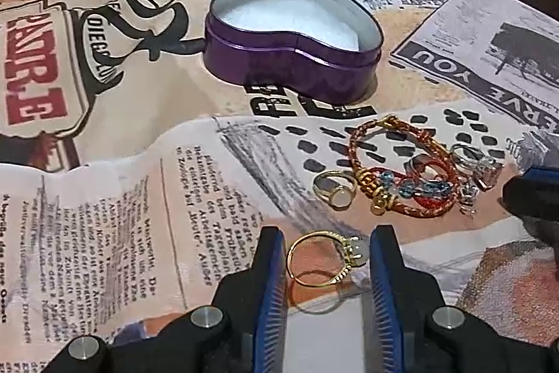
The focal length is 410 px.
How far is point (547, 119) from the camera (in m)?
0.246
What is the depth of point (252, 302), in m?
0.082
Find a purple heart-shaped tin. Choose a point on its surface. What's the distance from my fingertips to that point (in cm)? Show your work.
Where the fingertips would meet: at (329, 244), depth: about 13.1 cm
Purple heart-shaped tin: at (293, 31), depth: about 20.8 cm
Forward = object depth - fingertip depth = 20.8 - 13.1 = 7.7 cm
Right of the fingertips: about -1.9 cm
Down from the fingertips: about -8.9 cm
Straight-line distance = sqrt(forward^2 + right^2 + down^2) = sqrt(7.7^2 + (-1.9)^2 + (-8.9)^2) = 11.9 cm
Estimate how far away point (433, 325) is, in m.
0.075
